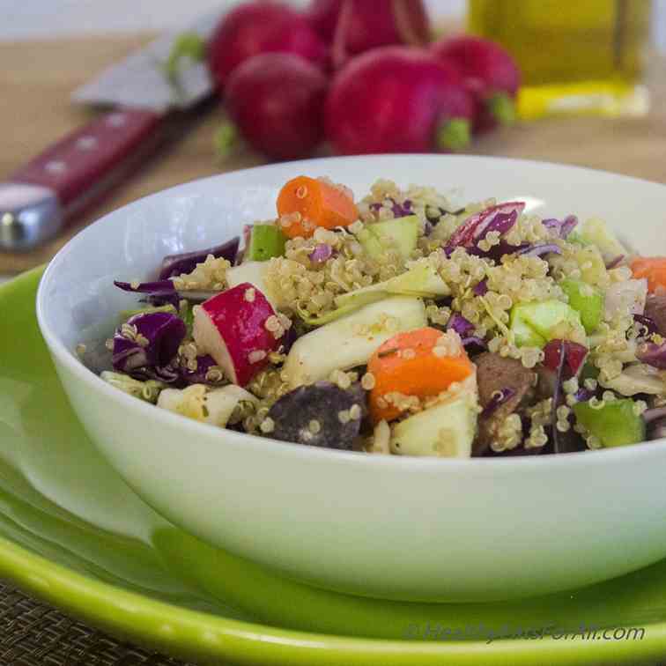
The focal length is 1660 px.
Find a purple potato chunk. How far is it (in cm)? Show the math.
Pixel: (319, 416)
Edges: (270, 418), (365, 411)
Apparent size = sqrt((365 - 270)^2 + (418 - 411)^2) = 95 px
Actual size ≈ 1.7 cm
Depth = focal length * actual size / apparent size = 1660 * 1.7 / 95 = 29.7 cm
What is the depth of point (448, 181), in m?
0.427
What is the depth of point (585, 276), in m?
0.352
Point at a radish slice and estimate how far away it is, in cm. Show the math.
Pixel: (236, 331)
Edges: (229, 289), (245, 385)
Apparent size = sqrt((245 - 229)^2 + (385 - 289)^2) = 97 px
Actual size ≈ 1.9 cm
Depth = focal length * actual size / apparent size = 1660 * 1.9 / 97 = 32.5 cm
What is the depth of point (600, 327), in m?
0.338
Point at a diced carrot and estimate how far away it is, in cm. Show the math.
Pixel: (415, 369)
Edges: (370, 395), (460, 344)
Apparent size = sqrt((460 - 370)^2 + (395 - 344)^2) = 103 px
Actual size ≈ 1.9 cm
Depth = focal length * actual size / apparent size = 1660 * 1.9 / 103 = 30.6 cm
